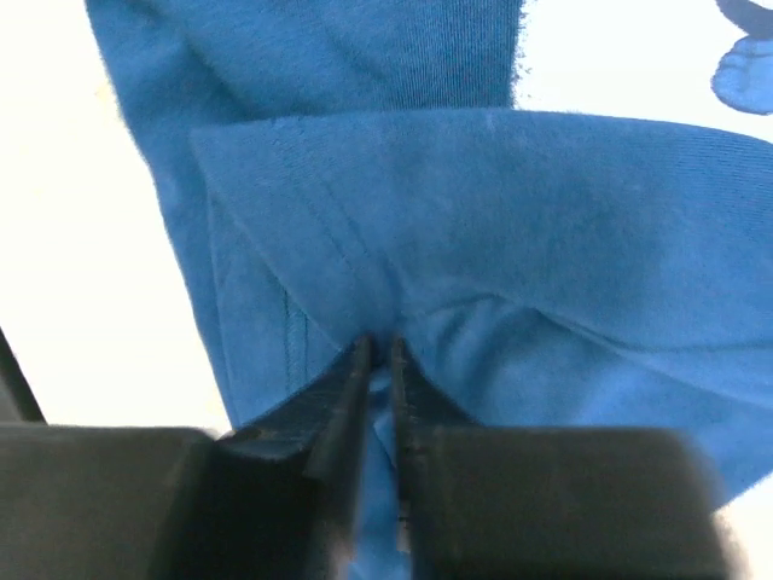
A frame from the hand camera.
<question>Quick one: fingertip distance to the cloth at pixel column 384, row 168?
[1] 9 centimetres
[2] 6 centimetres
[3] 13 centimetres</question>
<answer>[2] 6 centimetres</answer>
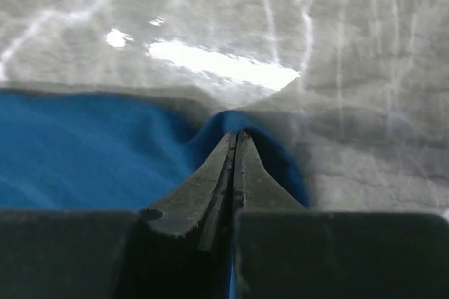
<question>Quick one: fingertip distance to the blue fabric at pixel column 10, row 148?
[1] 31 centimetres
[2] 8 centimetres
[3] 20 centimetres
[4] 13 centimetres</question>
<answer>[3] 20 centimetres</answer>
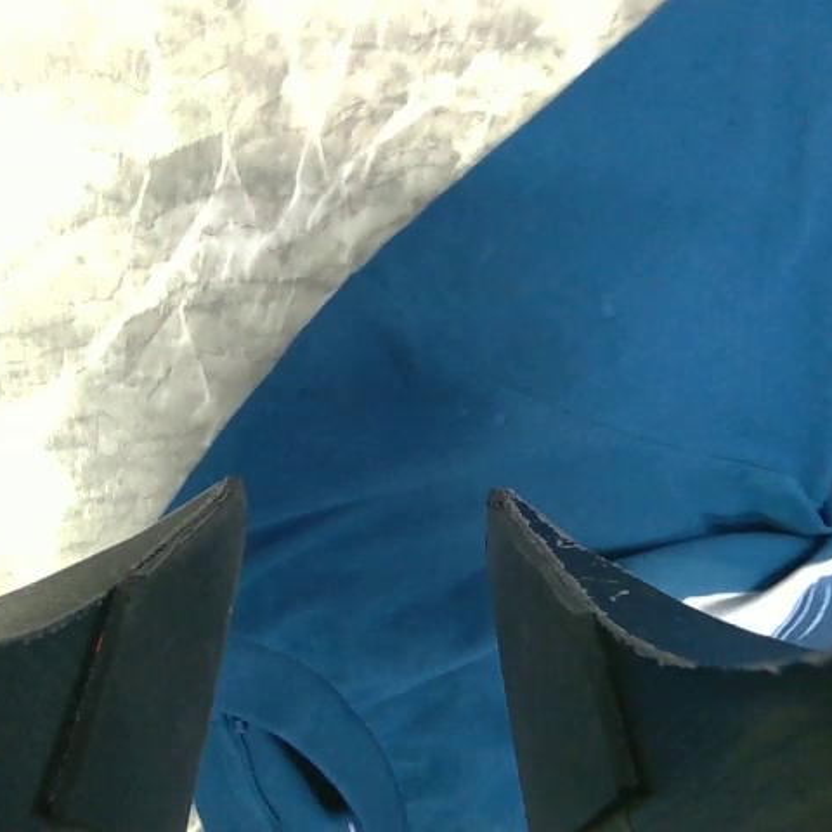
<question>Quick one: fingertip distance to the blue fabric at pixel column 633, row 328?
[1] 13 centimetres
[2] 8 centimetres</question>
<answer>[1] 13 centimetres</answer>
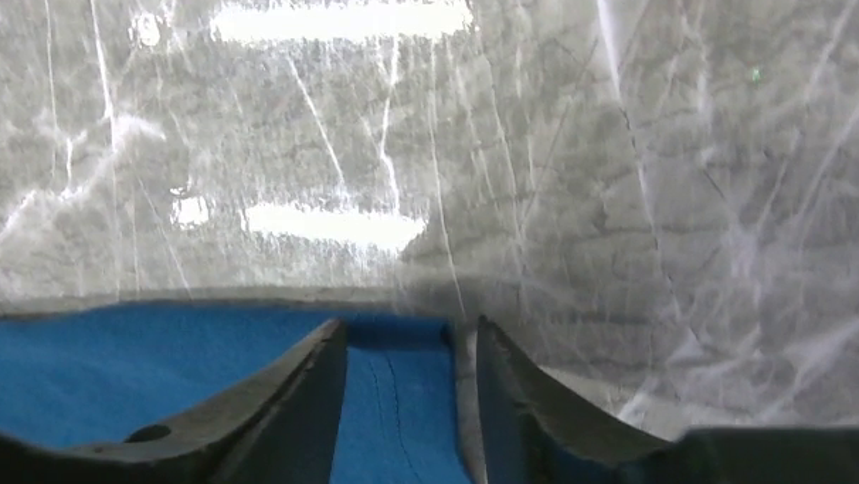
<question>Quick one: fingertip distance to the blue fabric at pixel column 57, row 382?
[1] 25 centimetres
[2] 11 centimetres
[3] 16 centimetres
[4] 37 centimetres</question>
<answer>[3] 16 centimetres</answer>
